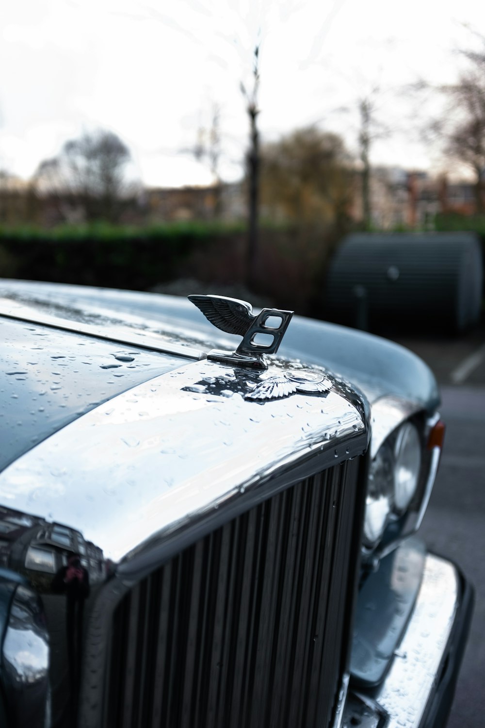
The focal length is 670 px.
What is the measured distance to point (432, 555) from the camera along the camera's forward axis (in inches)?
77.5

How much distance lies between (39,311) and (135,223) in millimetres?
22279

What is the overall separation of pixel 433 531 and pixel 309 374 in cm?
242

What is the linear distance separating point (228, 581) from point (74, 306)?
3.80ft

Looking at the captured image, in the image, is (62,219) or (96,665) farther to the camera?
(62,219)

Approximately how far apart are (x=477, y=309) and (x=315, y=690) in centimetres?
1097

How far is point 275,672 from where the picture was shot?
3.62 feet

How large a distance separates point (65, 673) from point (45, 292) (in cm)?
188

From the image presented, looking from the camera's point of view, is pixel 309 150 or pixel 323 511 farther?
pixel 309 150

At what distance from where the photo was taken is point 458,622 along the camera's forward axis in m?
1.69

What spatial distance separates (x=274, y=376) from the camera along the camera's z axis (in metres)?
1.21

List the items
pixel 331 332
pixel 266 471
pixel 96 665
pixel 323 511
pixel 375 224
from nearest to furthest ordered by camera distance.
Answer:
pixel 96 665, pixel 266 471, pixel 323 511, pixel 331 332, pixel 375 224

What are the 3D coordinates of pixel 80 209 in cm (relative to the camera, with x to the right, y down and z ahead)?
(-588, -560, 2433)

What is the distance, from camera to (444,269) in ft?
34.6

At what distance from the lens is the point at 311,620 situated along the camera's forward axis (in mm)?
1177

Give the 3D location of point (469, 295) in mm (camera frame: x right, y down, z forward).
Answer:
(3662, -1108, 10836)

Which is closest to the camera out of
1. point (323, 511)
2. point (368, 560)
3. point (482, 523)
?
point (323, 511)

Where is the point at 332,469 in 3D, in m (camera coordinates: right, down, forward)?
(0.15, 0.17, 1.12)

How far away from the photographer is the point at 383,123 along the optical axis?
1777cm

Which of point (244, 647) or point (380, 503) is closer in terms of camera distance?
point (244, 647)

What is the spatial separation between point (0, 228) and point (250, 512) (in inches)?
534

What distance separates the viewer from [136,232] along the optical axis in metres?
12.8

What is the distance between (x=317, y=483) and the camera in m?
1.08
